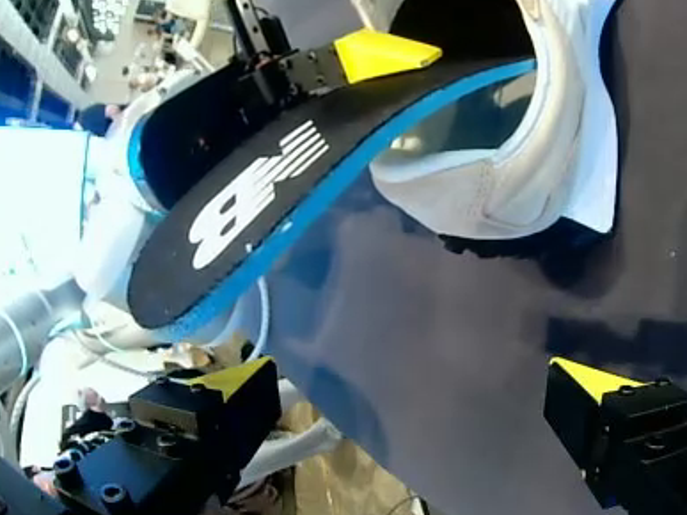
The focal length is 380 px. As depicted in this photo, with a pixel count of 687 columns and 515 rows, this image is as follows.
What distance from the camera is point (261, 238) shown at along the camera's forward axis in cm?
8.1

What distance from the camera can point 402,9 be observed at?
0.154 meters

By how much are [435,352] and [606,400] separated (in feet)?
0.690

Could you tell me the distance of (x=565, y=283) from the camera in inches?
7.27

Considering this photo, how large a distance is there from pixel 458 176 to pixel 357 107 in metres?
0.041

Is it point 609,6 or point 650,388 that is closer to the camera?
point 650,388

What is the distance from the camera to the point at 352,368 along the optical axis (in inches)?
14.23

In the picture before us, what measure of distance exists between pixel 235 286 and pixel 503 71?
0.109m

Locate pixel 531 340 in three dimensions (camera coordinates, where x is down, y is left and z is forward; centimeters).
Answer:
(5.3, -11.3, 20.4)

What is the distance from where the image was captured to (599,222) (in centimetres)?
15.3

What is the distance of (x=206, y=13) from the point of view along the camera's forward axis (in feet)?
7.520

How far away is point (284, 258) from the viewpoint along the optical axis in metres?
0.478

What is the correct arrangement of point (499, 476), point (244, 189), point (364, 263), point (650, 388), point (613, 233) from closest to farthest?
point (650, 388) → point (244, 189) → point (613, 233) → point (499, 476) → point (364, 263)

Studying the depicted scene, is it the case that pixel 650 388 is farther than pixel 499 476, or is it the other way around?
pixel 499 476

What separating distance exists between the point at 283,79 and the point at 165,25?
26.542ft

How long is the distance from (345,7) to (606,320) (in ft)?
1.375

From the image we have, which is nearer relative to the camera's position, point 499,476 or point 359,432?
point 499,476

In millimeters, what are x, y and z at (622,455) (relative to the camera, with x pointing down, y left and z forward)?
(42, -53, 52)

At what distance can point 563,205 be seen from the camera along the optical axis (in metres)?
0.145

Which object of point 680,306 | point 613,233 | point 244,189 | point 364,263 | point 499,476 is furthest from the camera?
point 364,263

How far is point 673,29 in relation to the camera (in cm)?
11.2

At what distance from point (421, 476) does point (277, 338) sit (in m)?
0.281

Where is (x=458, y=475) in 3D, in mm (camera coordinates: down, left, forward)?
(176, -83, 251)
